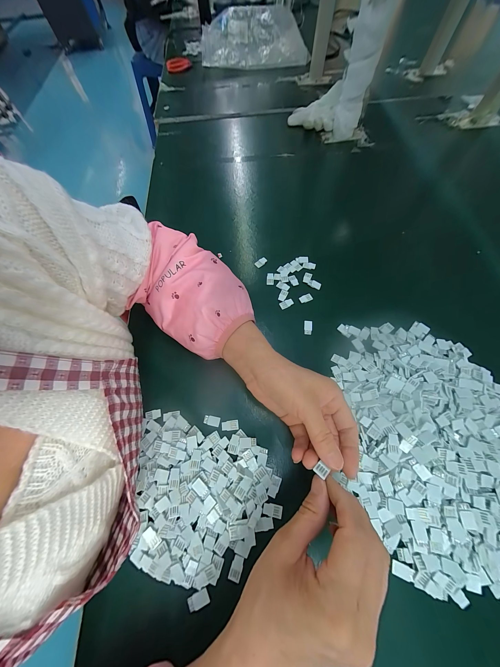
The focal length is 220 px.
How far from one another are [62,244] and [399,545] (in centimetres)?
42.0

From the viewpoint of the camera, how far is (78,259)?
176mm

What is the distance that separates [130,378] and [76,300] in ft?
0.342

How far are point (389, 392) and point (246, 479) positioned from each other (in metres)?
0.202

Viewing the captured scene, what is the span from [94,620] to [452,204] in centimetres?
126.3

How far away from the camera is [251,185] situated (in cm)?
45.1

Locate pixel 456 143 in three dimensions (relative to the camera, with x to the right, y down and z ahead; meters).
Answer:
(0.530, -0.489, 0.554)

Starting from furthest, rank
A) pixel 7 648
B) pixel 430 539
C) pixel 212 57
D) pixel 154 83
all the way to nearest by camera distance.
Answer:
1. pixel 154 83
2. pixel 212 57
3. pixel 430 539
4. pixel 7 648

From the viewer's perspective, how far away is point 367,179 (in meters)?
0.630

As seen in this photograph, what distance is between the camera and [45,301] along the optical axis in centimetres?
15.5

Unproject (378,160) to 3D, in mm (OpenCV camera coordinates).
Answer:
(336, -454, 564)

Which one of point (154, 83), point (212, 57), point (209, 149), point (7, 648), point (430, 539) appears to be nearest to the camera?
point (7, 648)

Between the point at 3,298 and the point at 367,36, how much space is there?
2.229 ft

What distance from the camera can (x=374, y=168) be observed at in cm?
59.2

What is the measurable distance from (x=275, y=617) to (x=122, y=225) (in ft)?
1.135

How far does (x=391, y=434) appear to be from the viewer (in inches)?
9.45

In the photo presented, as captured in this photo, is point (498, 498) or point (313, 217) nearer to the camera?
point (498, 498)

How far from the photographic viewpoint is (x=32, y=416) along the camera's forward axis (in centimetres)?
15.6

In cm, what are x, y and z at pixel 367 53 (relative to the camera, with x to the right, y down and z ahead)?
(22.0, -52.3, 40.3)

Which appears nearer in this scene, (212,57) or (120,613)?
(120,613)

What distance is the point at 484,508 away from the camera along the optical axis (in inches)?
8.33

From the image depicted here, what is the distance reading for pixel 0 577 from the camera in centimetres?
13.2

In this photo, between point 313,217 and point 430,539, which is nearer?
point 430,539
